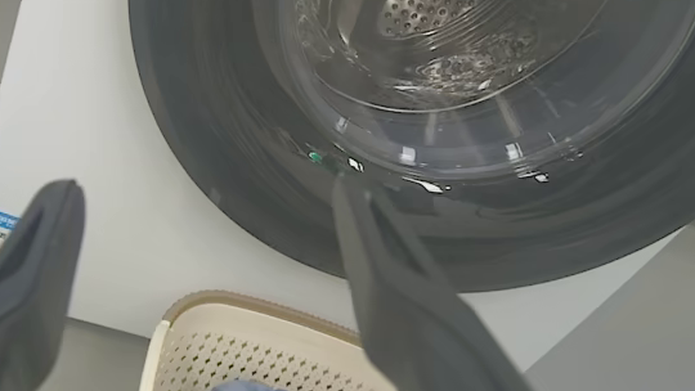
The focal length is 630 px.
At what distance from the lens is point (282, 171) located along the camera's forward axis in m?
0.480

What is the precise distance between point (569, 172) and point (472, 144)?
73 millimetres

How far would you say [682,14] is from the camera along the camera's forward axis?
18.61 inches

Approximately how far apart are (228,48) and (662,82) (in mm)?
313

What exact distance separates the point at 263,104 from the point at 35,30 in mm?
167

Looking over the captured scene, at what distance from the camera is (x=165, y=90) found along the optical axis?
40.8cm

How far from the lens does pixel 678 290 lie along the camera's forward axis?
1.343 m

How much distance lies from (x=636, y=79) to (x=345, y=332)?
0.322 metres

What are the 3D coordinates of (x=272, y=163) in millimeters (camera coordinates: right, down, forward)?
(-55, -23, 474)

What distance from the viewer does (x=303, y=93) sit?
477 mm

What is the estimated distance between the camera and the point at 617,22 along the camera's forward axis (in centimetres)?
49.7

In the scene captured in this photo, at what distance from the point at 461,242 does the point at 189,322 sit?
23.7 cm

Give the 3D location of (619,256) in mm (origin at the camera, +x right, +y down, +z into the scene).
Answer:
(206, 44, 555)

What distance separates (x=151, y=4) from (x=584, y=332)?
916 mm

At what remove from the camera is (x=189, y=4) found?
0.372 m

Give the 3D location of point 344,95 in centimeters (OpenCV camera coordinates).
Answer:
(-0.3, -7.8, 50.7)

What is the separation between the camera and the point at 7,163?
1.525ft

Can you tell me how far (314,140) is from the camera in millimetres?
485
